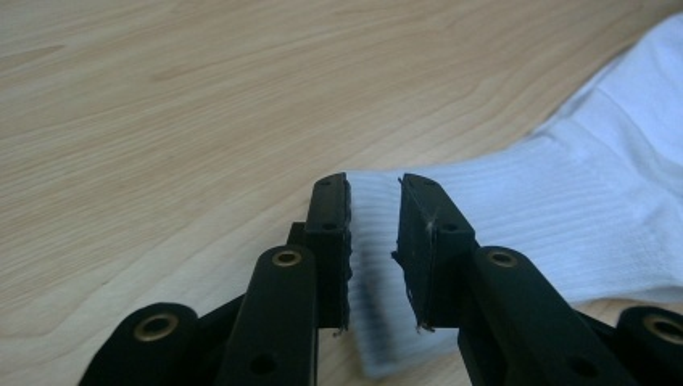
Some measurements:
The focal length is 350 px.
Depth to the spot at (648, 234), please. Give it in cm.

The camera is 14.5 centimeters from the spot at (648, 234).

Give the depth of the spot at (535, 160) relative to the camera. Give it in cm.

16.6 centimeters or so.

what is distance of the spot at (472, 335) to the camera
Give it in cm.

7.3 centimeters or so.

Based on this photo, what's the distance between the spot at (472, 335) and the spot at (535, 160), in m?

It's about 0.123 meters.

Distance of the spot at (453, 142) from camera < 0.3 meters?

yep

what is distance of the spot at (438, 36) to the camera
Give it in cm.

It's 21.7 centimeters away.

